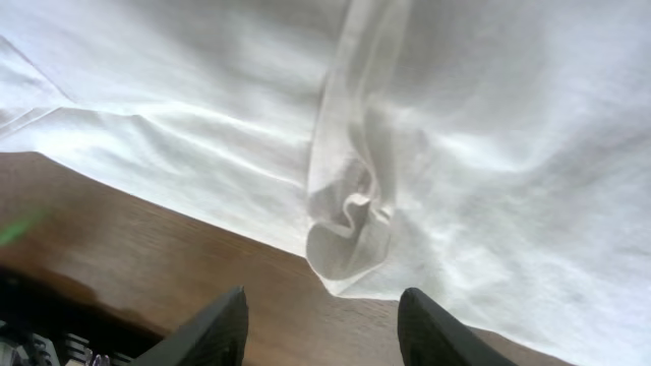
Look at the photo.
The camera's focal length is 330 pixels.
From the jaws, how far left or right is the white cloth at (464, 105), in cm? Right by 5.1 centimetres
Forward gap along the gripper's pointing direction between gripper tips and the white cloth at (464, 105), in cm? 4.7 centimetres
